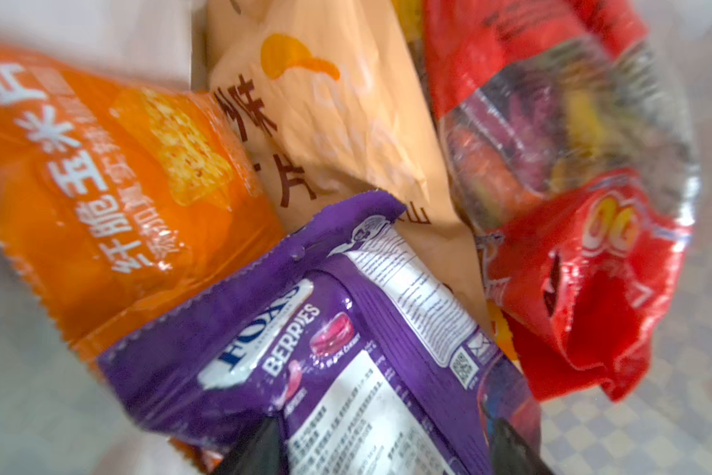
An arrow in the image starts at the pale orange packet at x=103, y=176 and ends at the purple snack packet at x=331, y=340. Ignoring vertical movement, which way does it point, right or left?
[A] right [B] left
[A]

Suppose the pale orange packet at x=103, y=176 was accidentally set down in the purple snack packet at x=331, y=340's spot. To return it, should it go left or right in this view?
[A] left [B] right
[A]

